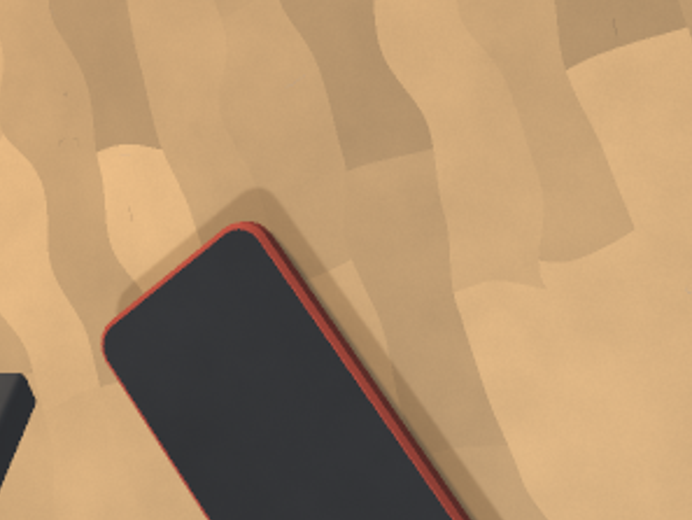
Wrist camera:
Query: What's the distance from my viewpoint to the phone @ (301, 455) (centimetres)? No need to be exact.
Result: Roughly 24 cm from the viewpoint.
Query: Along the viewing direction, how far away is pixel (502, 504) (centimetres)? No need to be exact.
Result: 23 cm or so.
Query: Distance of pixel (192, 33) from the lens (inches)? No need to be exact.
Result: Approximately 10 in.
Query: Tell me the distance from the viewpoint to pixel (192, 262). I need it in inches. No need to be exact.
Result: Estimated at 10 in.
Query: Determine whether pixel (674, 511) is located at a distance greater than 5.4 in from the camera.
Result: Yep.
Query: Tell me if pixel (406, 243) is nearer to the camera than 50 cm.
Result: Yep.
